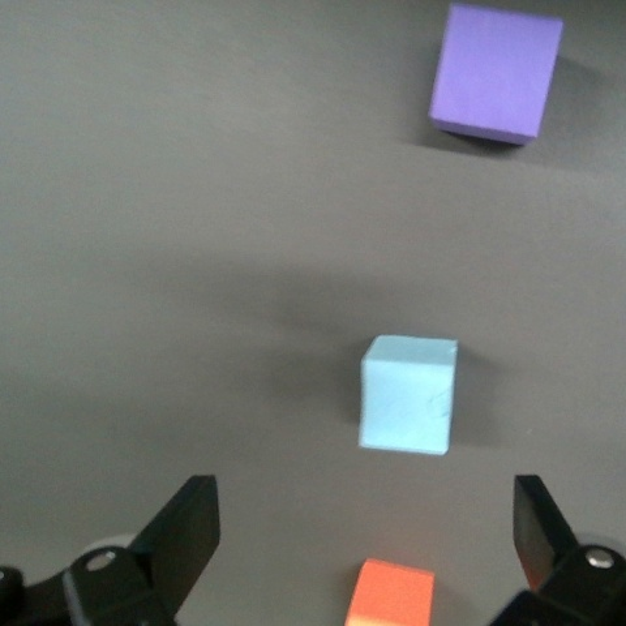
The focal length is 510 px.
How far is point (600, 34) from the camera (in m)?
0.32
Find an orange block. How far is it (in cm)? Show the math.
Position in the image: (393, 594)
Opposite edges: (355, 592), (430, 599)
Size in pixels = √((430 − 355)² + (599 − 592)²) = 75 px
Real size ≈ 6.1 cm
Distance = focal length × real size ÷ size in pixels = 510 × 6.1 ÷ 75 = 41.5 cm
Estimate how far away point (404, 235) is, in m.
0.36
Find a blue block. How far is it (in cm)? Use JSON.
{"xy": [407, 371], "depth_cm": 32.4}
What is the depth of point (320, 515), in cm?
42.7
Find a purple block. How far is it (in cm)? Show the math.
Position in the image: (497, 59)
Opposite edges: (440, 62), (549, 83)
Size in pixels = √((549 − 440)² + (83 − 62)²) = 111 px
Real size ≈ 6.1 cm
Distance = focal length × real size ÷ size in pixels = 510 × 6.1 ÷ 111 = 28.0 cm
